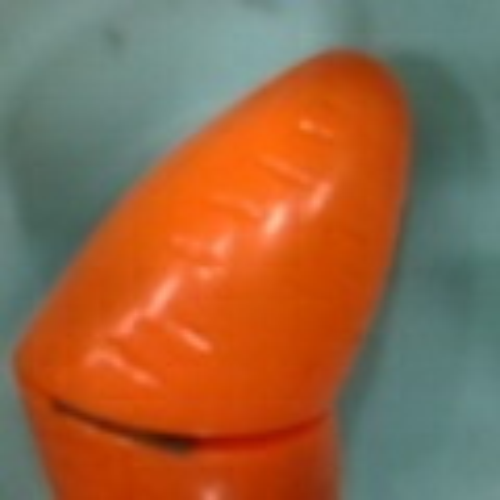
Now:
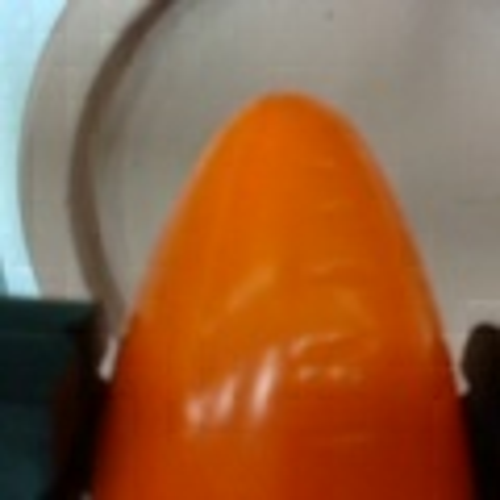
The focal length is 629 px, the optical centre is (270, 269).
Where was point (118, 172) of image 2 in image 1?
out of view
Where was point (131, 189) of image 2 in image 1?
out of view
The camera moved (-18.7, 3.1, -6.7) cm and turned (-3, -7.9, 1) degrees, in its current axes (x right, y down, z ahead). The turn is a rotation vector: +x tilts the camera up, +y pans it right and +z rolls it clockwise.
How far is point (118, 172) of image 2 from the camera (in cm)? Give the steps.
Match in image 1: out of view, so can't triangulate
Depth ≈ 13.5 cm
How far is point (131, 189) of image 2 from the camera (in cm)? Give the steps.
Match in image 1: out of view, so can't triangulate
Depth ≈ 13.6 cm
